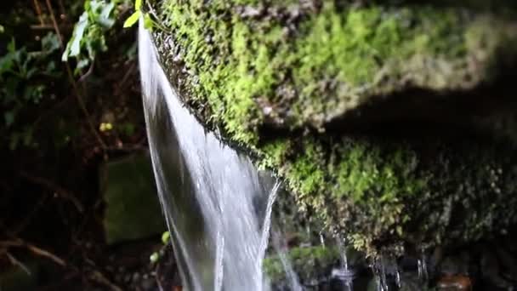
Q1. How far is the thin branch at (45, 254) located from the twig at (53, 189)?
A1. Roughly 9.8 centimeters.

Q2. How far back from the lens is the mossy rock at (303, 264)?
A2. Maybe 120.9 centimeters.

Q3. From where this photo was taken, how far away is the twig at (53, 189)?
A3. It's about 133.2 centimeters away.

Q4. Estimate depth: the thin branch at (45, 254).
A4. 132.3 centimeters.

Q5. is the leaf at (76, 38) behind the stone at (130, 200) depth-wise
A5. no

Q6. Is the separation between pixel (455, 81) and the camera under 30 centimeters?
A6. no

